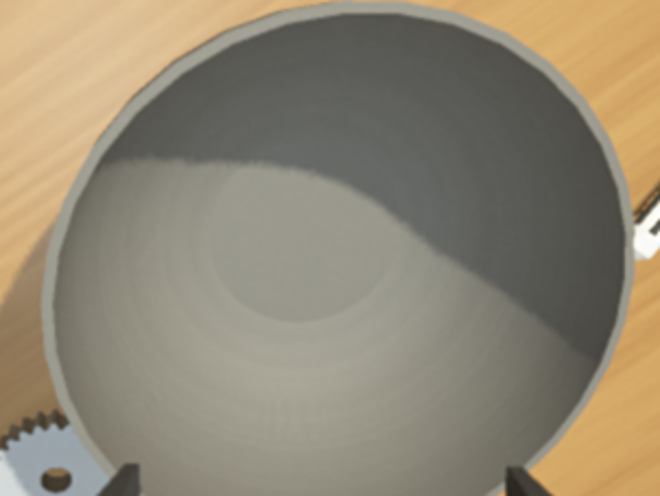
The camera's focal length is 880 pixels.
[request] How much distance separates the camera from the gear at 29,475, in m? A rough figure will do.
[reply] 0.31m.
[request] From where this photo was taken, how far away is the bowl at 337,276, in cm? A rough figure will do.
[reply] 32cm.
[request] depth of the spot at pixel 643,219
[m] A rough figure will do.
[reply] 0.33m.
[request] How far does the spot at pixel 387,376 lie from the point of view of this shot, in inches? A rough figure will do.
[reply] 13in.
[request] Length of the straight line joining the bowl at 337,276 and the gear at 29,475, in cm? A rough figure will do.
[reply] 13cm.
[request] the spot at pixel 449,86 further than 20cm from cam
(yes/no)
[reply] Yes.
